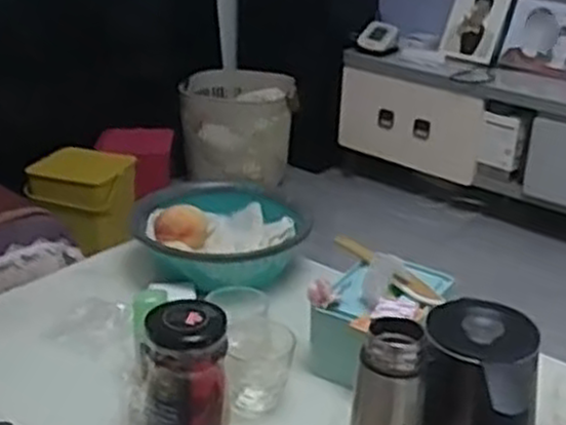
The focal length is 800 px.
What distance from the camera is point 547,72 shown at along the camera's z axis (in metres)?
2.37

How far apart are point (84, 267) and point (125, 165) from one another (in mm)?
914

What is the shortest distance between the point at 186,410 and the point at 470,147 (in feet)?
5.67

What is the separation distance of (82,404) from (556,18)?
188.0cm

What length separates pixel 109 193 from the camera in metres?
2.03

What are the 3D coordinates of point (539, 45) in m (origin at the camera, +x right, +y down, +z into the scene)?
(0.754, -0.489, 2.362)

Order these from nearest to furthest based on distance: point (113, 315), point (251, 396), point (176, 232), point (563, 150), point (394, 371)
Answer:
point (394, 371), point (251, 396), point (113, 315), point (176, 232), point (563, 150)

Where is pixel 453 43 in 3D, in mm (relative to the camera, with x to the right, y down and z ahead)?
(534, -527, 2515)

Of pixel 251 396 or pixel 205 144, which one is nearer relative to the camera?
pixel 251 396

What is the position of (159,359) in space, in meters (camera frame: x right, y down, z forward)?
(-0.123, 0.147, 0.793)

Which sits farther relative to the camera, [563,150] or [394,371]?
[563,150]

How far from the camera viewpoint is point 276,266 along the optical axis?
45.98 inches

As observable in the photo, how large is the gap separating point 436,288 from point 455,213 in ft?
5.12

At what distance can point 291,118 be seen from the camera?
2606 mm

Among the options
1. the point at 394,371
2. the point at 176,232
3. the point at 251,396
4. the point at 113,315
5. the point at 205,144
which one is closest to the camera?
the point at 394,371

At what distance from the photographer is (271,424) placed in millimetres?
910

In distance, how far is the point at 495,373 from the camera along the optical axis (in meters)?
0.72

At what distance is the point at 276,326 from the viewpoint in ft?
3.14

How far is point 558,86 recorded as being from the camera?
7.743ft

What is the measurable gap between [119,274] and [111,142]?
3.876ft

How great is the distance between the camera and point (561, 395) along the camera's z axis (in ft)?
3.16

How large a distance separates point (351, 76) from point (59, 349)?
178.8 centimetres

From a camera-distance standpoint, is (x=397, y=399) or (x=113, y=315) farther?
(x=113, y=315)
